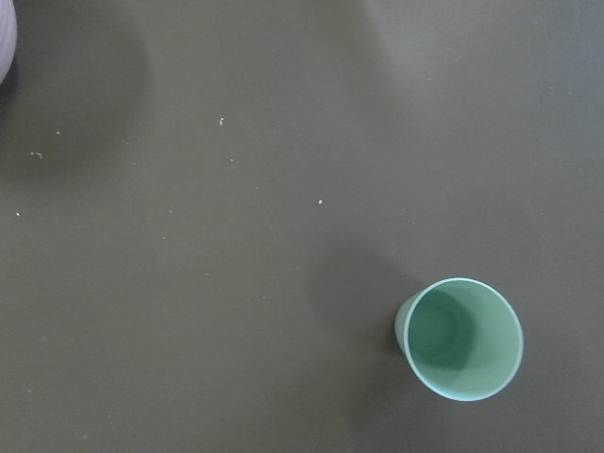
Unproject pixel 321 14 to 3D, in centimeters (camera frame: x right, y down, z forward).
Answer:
(1.7, -19.8, 40.5)

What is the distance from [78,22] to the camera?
40.7 centimetres

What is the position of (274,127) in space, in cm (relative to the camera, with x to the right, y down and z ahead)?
(-2.5, -9.0, 39.0)

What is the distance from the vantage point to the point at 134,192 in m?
0.383

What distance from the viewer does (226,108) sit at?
1.289 feet

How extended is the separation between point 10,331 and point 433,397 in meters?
0.355

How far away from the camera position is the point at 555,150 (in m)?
0.383

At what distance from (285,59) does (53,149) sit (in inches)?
8.76

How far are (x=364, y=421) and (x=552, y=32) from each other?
0.382 m

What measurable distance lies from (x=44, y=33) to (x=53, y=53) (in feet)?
0.073

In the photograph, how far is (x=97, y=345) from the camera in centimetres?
36.5

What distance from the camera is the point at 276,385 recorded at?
35.8cm

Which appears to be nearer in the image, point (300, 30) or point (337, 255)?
point (337, 255)

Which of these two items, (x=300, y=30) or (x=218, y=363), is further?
(x=300, y=30)

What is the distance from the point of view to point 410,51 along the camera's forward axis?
0.398m

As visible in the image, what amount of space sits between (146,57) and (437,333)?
0.354m

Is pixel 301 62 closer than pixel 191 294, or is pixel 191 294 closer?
pixel 191 294

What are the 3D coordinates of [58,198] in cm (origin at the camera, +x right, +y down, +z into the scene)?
(-21.3, -2.7, 38.3)

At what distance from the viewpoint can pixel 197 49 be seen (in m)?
0.401

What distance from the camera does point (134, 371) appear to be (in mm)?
361

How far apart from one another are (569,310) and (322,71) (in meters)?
0.295
